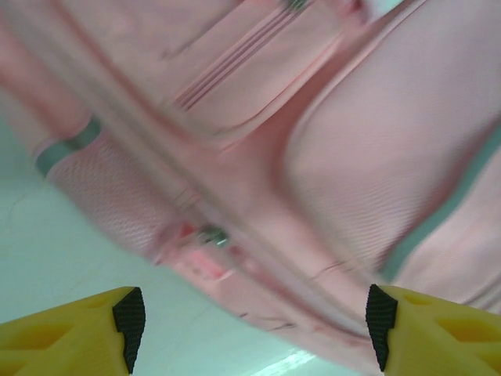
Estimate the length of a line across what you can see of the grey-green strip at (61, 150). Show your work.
Physical size: about 4.1 cm
Opposite edges: (38, 167), (100, 123)
Apparent size = sqrt((100 - 38)^2 + (167 - 123)^2) = 76 px
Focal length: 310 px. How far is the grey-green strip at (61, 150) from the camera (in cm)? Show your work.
Depth = focal length * physical size / apparent size = 310 * 4.1 / 76 = 16.7 cm
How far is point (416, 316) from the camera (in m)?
0.070
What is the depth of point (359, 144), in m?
0.175
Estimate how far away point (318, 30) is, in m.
0.173
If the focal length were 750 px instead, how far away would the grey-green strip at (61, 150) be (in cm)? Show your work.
Depth = focal length * physical size / apparent size = 750 * 4.1 / 76 = 40.5 cm
